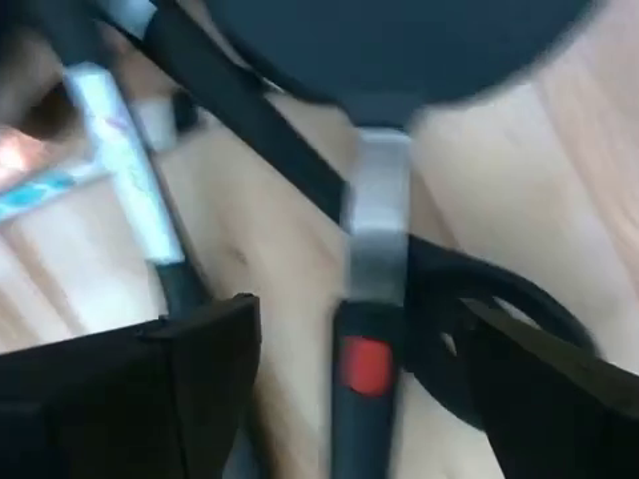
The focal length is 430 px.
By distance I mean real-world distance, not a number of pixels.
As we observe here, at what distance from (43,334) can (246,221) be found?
12.4 centimetres

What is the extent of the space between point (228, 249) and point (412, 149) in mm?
80

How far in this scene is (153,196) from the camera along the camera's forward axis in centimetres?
14.8

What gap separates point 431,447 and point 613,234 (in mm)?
107

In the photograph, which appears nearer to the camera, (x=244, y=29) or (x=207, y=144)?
(x=244, y=29)

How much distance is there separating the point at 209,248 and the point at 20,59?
10.0cm

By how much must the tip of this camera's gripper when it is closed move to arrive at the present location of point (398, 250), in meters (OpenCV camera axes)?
(0.013, -0.016, 0.017)

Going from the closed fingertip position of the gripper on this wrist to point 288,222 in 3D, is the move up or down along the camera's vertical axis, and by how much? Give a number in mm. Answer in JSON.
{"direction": "up", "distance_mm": 26}

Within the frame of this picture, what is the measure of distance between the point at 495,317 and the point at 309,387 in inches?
4.32

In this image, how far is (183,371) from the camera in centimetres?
6.6

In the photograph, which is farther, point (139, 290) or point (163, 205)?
point (139, 290)

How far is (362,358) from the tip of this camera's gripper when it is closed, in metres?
0.02

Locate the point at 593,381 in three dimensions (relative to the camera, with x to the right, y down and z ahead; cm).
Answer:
(4.1, 2.1, 6.4)

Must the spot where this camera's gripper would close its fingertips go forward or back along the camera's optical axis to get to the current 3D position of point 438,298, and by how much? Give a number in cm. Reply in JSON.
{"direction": "forward", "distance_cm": 3.3}

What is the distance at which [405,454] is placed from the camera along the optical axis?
0.591 ft

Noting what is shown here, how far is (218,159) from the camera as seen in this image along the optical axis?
6.41 inches

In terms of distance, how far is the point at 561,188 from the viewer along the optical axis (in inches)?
5.50

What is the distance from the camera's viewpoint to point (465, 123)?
0.14 meters

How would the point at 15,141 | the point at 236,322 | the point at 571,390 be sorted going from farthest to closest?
1. the point at 15,141
2. the point at 236,322
3. the point at 571,390

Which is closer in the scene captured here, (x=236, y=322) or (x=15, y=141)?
(x=236, y=322)

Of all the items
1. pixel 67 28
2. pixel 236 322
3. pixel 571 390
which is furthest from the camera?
pixel 67 28

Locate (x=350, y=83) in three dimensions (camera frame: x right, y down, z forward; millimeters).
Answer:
(10, -48, 133)

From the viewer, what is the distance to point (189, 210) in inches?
6.75

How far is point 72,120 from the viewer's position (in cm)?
16.9

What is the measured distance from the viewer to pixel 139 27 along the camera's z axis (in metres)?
0.13

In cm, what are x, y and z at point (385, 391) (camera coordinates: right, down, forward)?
(1.9, 4.5, 12.7)

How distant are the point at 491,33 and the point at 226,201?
0.10 m
